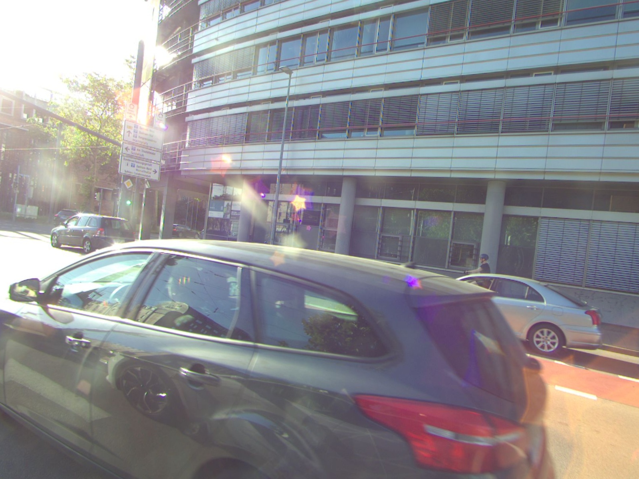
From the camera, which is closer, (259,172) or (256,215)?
(259,172)

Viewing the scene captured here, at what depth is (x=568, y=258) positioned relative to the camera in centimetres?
1278

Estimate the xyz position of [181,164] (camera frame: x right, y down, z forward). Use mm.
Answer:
(-7922, -4152, 23248)

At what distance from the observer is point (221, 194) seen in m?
24.5

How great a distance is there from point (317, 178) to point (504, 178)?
809 cm

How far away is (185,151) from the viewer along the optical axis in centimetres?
2312

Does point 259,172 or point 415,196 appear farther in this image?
point 259,172

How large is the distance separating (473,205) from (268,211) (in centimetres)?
1120

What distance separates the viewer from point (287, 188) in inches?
778

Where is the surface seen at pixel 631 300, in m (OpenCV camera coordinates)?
(9.66, 1.82, 11.73)

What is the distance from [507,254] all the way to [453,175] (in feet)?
11.1

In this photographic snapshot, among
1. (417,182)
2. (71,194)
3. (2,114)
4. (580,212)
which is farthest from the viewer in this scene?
(71,194)

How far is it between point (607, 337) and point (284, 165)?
14.0 m

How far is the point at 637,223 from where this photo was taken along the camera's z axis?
11.9 metres

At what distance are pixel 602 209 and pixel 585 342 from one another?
719 cm

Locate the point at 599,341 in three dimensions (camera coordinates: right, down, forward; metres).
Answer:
(5.39, 1.90, 7.30)

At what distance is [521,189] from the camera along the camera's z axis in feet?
45.4

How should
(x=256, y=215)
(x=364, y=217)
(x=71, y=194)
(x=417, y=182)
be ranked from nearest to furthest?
1. (x=417, y=182)
2. (x=364, y=217)
3. (x=256, y=215)
4. (x=71, y=194)

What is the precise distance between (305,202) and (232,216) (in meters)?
6.53

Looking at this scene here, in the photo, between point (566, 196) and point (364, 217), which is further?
point (364, 217)

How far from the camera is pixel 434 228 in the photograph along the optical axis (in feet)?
51.3

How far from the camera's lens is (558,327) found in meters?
7.67

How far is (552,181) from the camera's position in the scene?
13293mm
